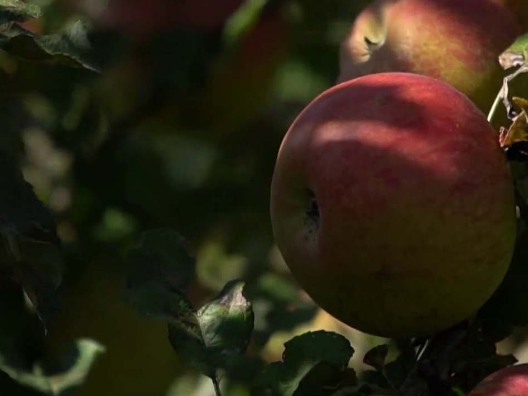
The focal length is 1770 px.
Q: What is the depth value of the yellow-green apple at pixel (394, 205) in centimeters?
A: Approx. 49.9 cm
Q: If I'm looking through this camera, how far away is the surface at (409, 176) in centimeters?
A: Approx. 50.1 cm
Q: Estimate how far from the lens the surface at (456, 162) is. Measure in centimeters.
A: Approx. 50.6 cm
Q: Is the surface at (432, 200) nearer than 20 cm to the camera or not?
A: No
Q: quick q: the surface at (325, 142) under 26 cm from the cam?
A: No
